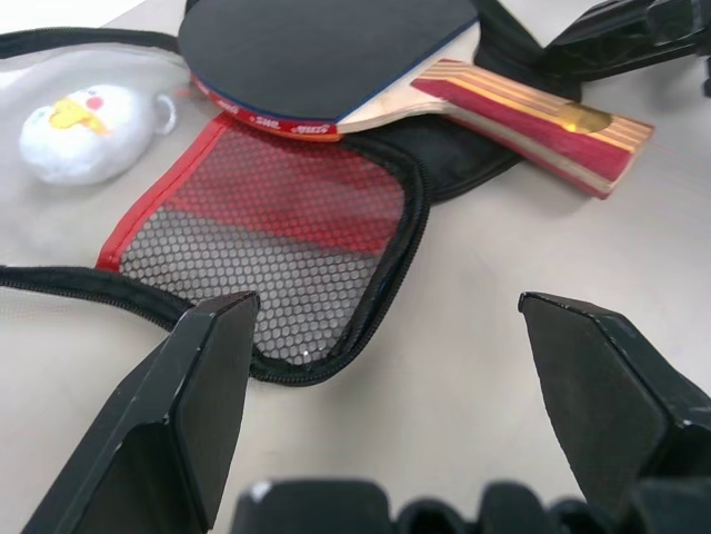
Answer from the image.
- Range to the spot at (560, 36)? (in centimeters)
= 21.3
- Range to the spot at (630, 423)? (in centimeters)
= 6.5
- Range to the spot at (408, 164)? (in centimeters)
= 18.2
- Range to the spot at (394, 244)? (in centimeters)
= 16.6
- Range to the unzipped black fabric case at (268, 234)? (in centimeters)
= 17.2
